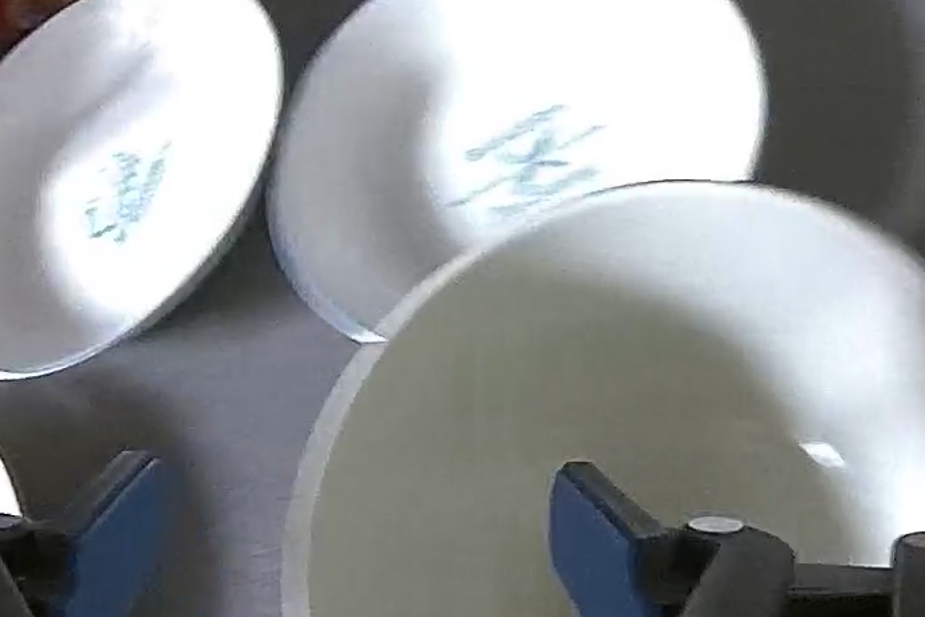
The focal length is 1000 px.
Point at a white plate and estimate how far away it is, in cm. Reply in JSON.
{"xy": [537, 68], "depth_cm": 37.9}
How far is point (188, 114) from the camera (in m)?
0.46
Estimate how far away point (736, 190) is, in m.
0.21
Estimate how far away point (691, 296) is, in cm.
22.9
